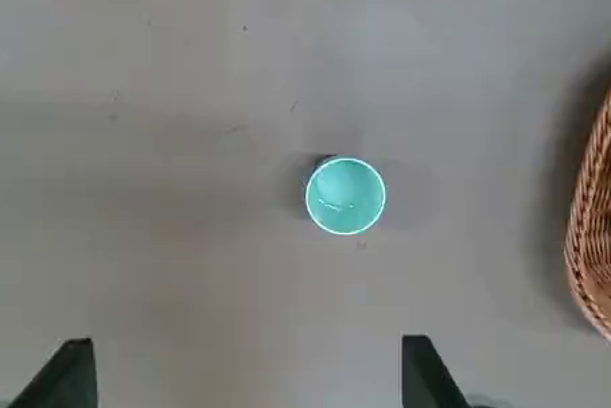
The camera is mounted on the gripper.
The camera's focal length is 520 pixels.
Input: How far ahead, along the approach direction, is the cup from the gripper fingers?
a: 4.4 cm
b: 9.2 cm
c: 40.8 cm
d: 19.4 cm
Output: c
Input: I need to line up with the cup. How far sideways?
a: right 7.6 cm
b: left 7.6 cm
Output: a
